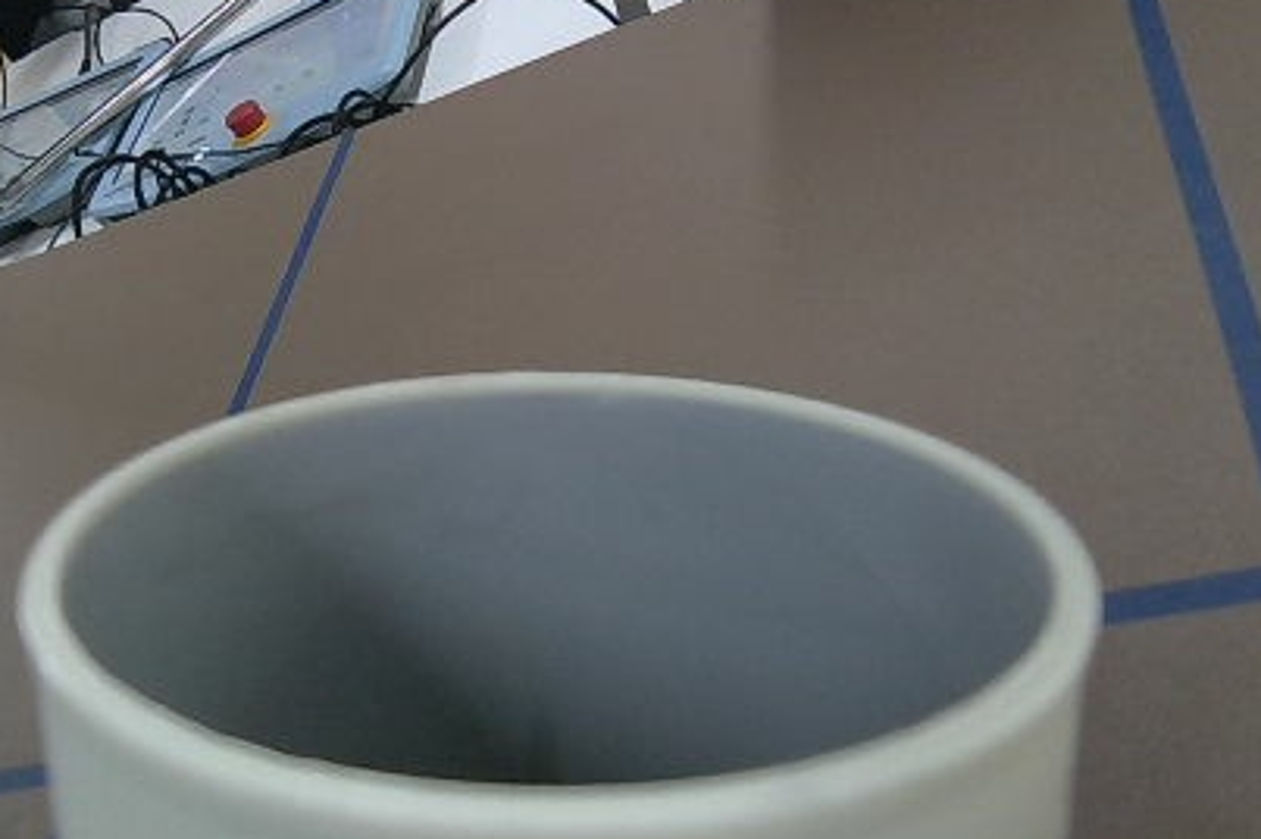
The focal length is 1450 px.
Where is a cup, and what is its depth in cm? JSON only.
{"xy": [514, 712], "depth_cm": 15.9}
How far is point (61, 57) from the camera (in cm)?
163.6
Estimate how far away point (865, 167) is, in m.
0.550
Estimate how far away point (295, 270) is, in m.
0.733
